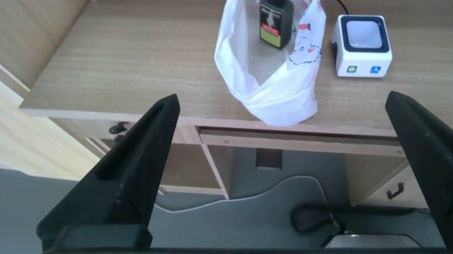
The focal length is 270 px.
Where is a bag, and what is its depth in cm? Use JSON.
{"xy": [284, 81], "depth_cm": 39.6}
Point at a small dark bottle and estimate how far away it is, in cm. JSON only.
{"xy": [277, 7], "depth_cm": 49.6}
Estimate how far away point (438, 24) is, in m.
0.617
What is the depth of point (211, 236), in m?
1.030
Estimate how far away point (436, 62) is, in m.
0.553
